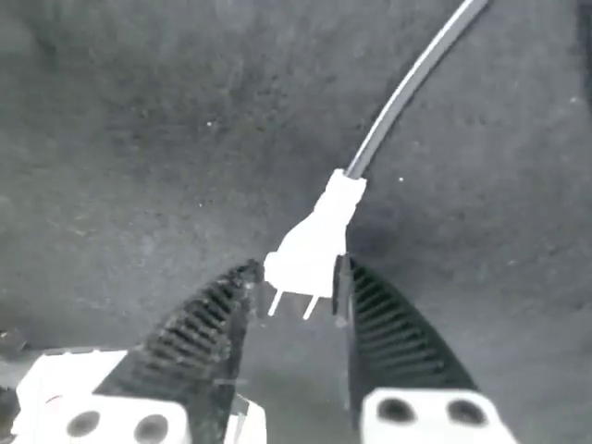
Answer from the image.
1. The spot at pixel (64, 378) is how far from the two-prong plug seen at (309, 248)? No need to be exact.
I'd say 133 millimeters.
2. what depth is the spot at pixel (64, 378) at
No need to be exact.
183 millimeters or so.
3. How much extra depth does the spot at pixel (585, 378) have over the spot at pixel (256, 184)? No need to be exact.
About 29 millimeters.
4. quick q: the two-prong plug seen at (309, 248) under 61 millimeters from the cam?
Nope
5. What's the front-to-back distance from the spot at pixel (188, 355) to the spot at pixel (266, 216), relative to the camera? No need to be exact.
Something like 42 millimeters.
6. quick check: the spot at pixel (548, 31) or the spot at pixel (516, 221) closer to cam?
The spot at pixel (548, 31) is closest.
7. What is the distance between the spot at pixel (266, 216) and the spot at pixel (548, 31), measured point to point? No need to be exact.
About 87 millimeters, straight-line.
